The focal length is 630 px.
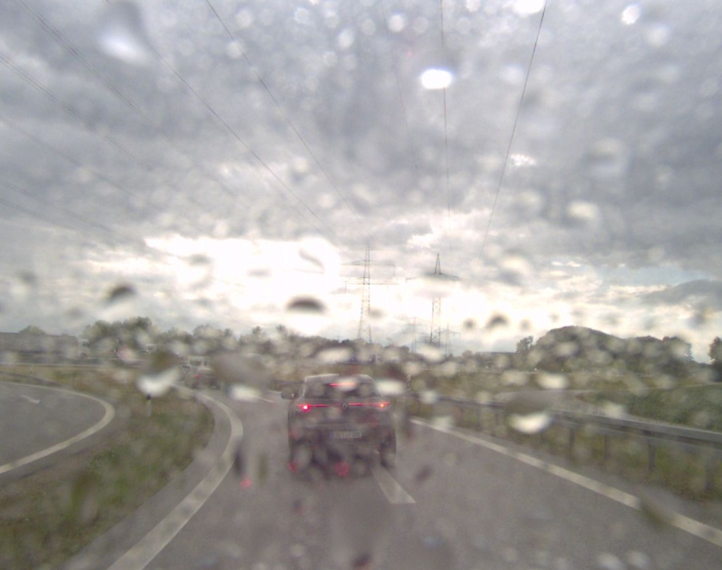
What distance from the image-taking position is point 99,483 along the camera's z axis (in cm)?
820

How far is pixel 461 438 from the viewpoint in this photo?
1360cm

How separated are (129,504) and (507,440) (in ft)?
25.8

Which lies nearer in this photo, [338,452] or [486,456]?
[338,452]

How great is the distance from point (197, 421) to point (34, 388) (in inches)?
1090

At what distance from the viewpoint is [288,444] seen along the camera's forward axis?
938 centimetres

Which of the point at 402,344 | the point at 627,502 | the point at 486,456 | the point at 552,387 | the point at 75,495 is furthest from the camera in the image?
the point at 552,387

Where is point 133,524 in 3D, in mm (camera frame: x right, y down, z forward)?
(-2374, 2478, 6354)

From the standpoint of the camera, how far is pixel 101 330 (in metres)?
34.2

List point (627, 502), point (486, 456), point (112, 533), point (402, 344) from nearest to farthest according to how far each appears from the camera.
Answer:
point (112, 533)
point (627, 502)
point (486, 456)
point (402, 344)

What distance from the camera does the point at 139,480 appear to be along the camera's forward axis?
8581 mm

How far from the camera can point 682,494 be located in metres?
7.37

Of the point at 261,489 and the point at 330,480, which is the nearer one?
the point at 261,489

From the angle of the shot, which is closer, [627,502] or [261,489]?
[627,502]

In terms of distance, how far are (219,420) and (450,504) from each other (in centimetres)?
1467

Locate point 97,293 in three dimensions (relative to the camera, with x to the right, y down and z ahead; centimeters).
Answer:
(-1410, 54, 3417)

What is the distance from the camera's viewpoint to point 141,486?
8469 mm

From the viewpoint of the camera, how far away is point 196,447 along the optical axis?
13.1 meters

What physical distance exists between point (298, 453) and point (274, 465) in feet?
1.31

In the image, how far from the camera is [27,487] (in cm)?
821

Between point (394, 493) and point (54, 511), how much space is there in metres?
3.91

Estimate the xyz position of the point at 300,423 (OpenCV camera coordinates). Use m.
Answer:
(-0.90, 2.06, 9.34)

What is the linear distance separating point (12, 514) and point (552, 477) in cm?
673
